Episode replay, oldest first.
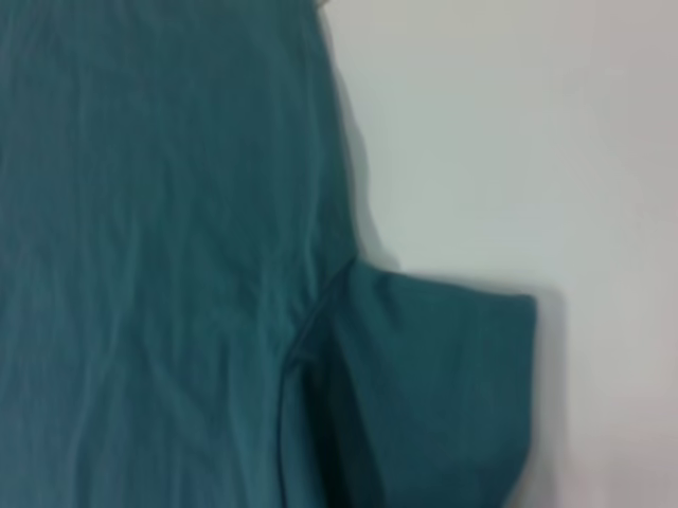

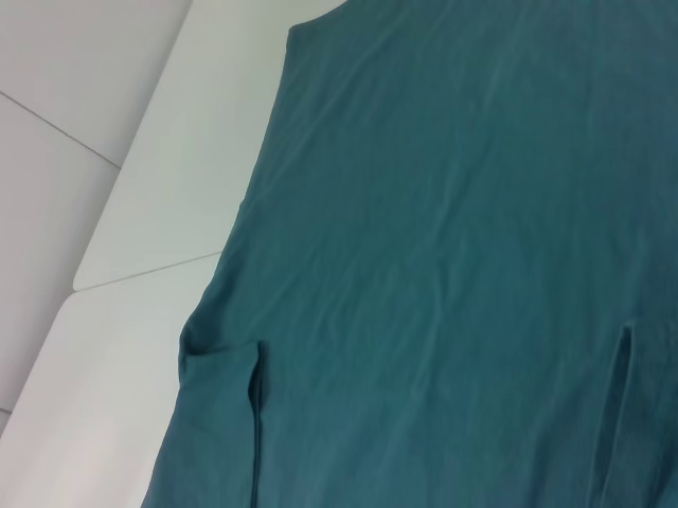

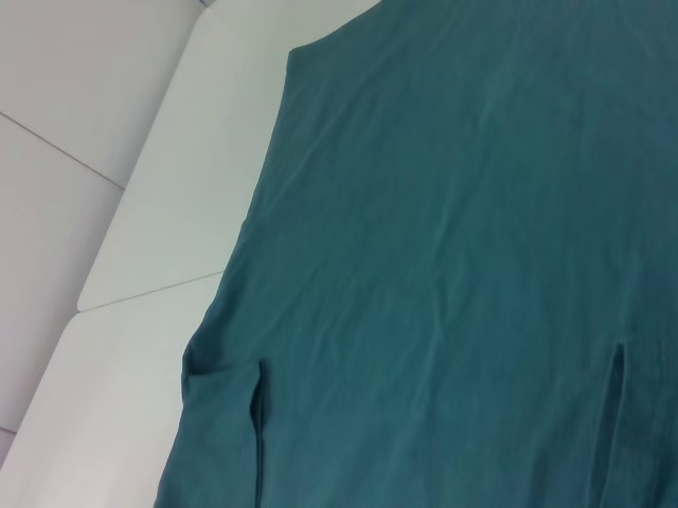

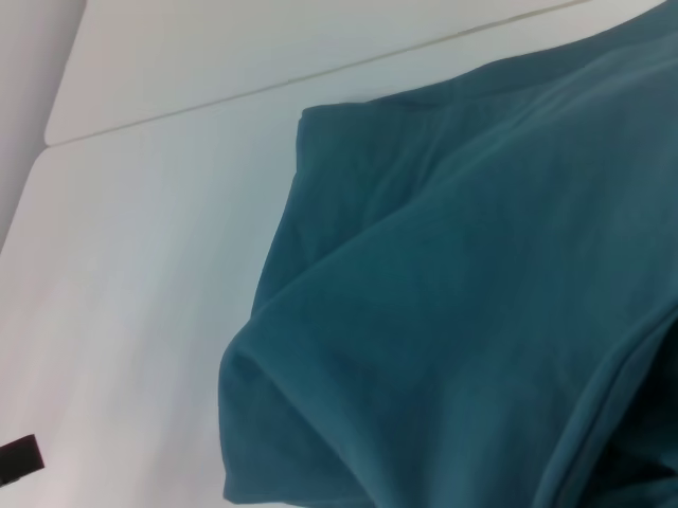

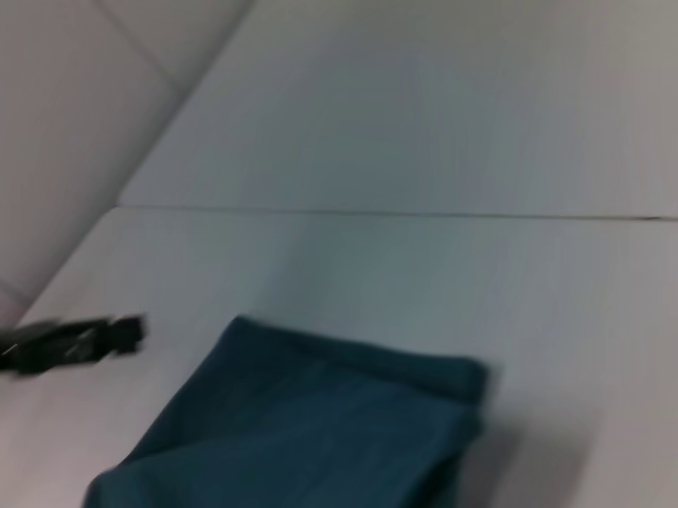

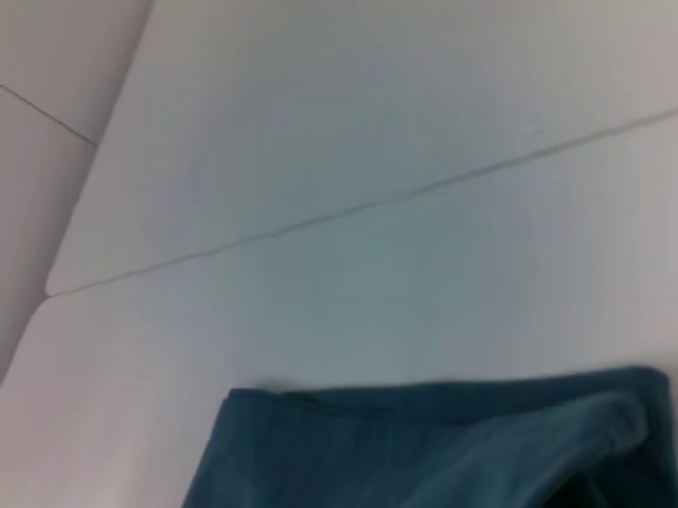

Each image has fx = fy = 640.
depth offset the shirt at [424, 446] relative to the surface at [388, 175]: -12 centimeters
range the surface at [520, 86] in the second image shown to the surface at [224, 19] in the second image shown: 65 centimeters
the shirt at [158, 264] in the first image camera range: 32 centimeters
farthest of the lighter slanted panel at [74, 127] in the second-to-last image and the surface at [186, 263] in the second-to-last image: the lighter slanted panel at [74, 127] in the second-to-last image
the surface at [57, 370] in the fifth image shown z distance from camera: 70 centimeters
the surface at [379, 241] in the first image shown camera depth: 27 centimeters
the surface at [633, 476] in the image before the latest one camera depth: 32 centimeters
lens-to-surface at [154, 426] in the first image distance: 29 centimeters
